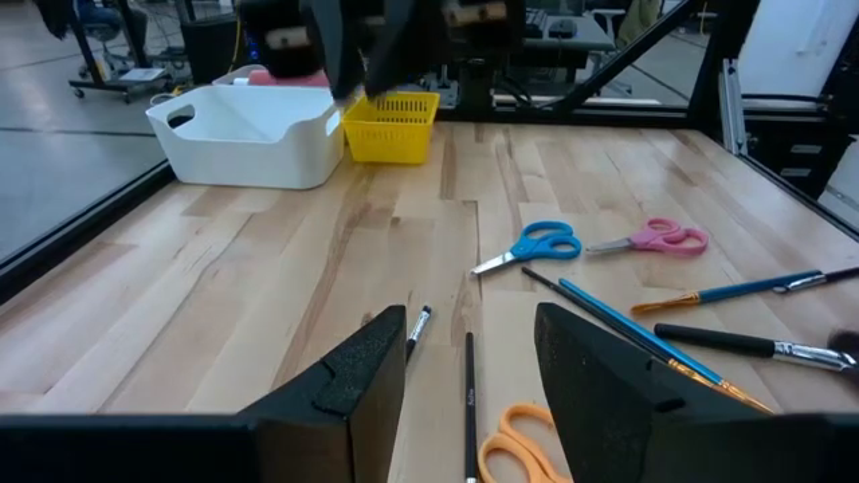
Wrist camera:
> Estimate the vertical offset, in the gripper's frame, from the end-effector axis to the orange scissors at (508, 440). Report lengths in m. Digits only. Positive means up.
-0.122
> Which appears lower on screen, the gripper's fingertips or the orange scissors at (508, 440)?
the orange scissors at (508, 440)
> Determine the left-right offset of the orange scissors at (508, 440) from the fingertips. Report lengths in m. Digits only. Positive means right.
0.030
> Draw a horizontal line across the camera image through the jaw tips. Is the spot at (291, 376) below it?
yes
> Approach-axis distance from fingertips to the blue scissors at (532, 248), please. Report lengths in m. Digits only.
0.269
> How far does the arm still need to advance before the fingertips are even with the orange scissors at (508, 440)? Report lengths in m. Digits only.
0.087
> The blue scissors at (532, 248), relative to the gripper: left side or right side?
right
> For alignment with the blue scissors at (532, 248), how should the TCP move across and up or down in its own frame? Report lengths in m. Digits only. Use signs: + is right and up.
0.077, -0.080
